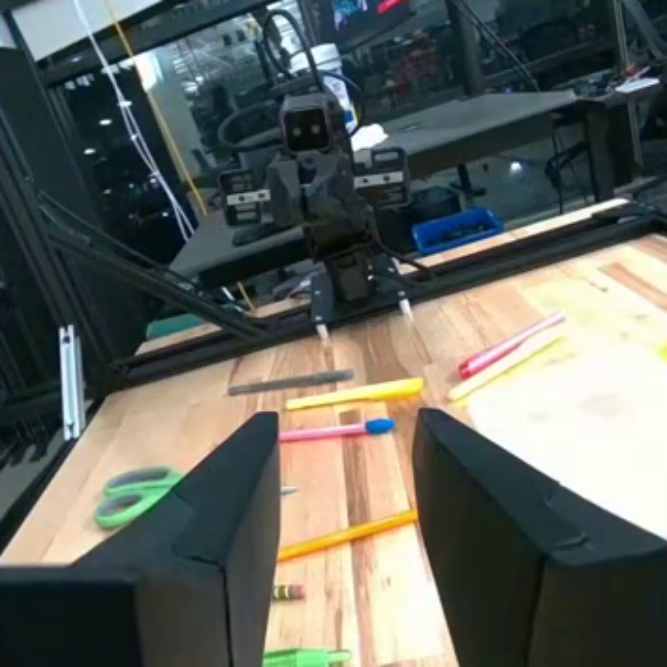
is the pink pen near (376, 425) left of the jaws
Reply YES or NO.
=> NO
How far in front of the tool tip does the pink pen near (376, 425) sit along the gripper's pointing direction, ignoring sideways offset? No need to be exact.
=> 14 inches
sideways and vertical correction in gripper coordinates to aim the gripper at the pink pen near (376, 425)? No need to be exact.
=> 3 inches to the right and 8 inches down
